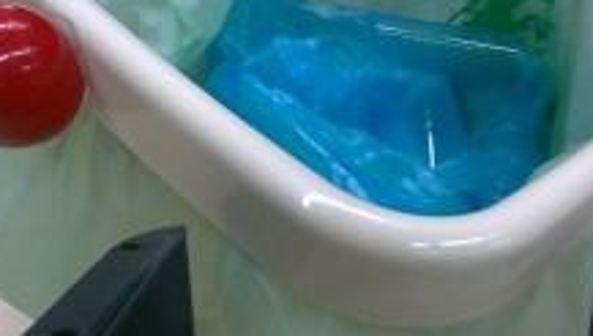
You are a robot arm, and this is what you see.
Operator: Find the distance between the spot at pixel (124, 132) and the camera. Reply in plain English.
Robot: It's 11.6 centimeters away.
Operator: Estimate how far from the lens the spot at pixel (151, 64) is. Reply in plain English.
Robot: Roughly 10.4 centimeters from the viewpoint.
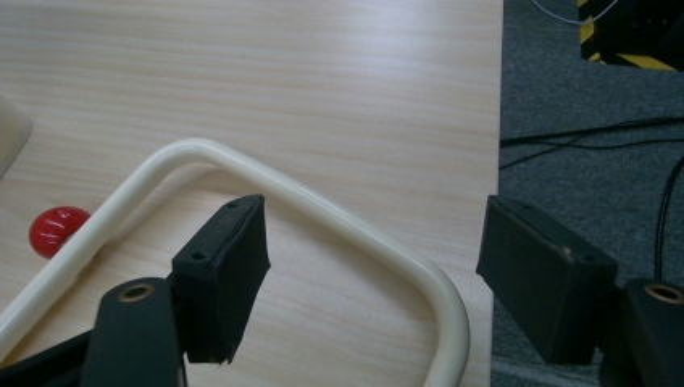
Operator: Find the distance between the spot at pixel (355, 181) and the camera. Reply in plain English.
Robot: It's 17.5 centimeters away.
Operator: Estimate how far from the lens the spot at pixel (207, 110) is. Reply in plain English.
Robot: Roughly 20.7 centimeters from the viewpoint.
